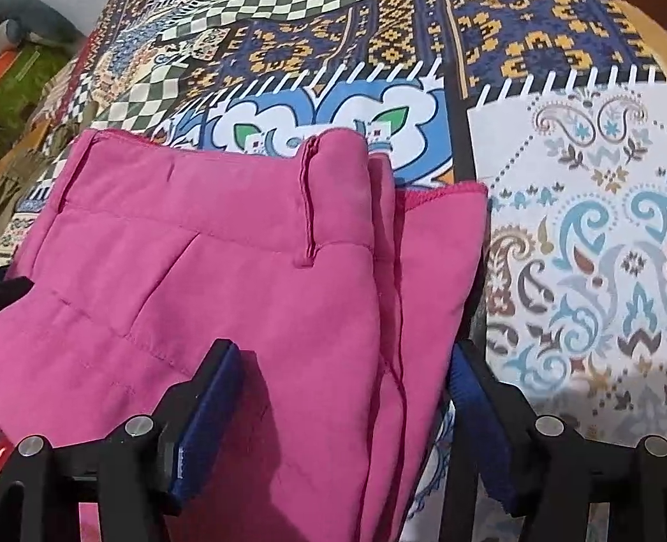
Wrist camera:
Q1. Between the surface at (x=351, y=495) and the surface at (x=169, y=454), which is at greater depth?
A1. the surface at (x=351, y=495)

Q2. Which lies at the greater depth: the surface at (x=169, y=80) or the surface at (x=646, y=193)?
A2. the surface at (x=169, y=80)

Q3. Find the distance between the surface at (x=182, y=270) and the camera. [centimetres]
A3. 14.0 cm

